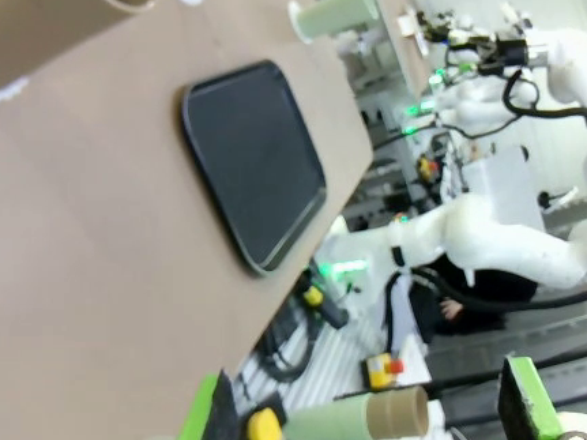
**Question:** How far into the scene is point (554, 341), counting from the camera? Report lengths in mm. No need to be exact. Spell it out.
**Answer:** three thousand eight hundred seventy-eight millimetres

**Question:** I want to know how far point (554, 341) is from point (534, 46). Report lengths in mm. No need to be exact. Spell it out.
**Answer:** three thousand six hundred eighty-six millimetres

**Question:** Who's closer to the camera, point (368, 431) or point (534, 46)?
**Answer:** point (368, 431)

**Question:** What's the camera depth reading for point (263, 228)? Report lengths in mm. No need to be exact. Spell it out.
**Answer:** six hundred seventy-four millimetres

